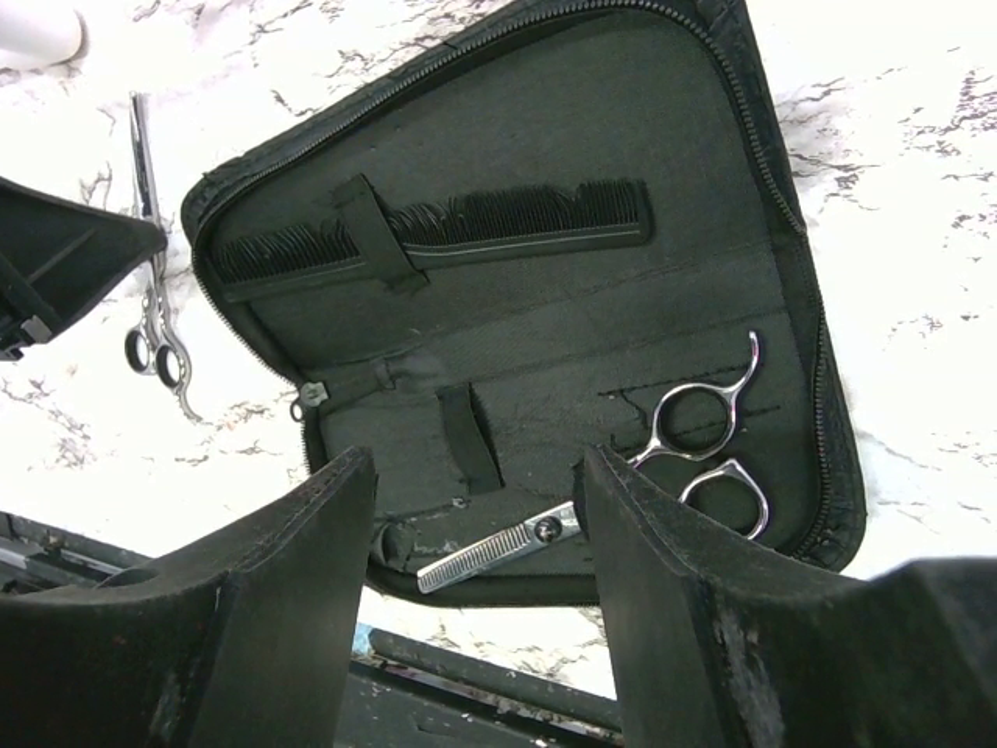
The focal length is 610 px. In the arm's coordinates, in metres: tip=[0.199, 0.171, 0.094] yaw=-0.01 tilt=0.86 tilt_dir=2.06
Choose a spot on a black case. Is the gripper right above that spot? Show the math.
Black case: pixel (475, 373)
Where the gripper would land: (588, 406)
Error right in the image ≈ -0.044 m
Error up in the image ≈ 0.009 m
Image right, in the arm's axes = (cos(yaw), sin(yaw)) = (cos(-0.01), sin(-0.01)) = (1.000, -0.010)
Image up, in the arm's axes = (-sin(yaw), cos(yaw)) = (0.010, 1.000)
Move = error right × image right + error up × image up = -0.044 × (1.000, -0.010) + 0.009 × (0.010, 1.000) = (-0.044, 0.009) m
Goal = tip + move = (0.199, 0.171) + (-0.044, 0.009) = (0.155, 0.180) m
Length of the move = √((-0.044)² + 0.009²) = 0.045 m
Lined up (within 0.02 m)? 0.045 ≥ 0.02, so no
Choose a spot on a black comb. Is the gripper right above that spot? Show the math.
Black comb: pixel (524, 222)
Where the gripper would land: (588, 406)
Error right in the image ≈ -0.018 m
Error up in the image ≈ 0.062 m
Image right, in the arm's axes = (cos(yaw), sin(yaw)) = (cos(-0.01), sin(-0.01)) = (1.000, -0.010)
Image up, in the arm's axes = (-sin(yaw), cos(yaw)) = (0.010, 1.000)
Move = error right × image right + error up × image up = -0.018 × (1.000, -0.010) + 0.062 × (0.010, 1.000) = (-0.017, 0.062) m
Goal = tip + move = (0.199, 0.171) + (-0.017, 0.062) = (0.182, 0.233) m
Length of the move = √((-0.017)² + 0.062²) = 0.064 m
Lined up (within 0.02 m)? 0.064 ≥ 0.02, so no
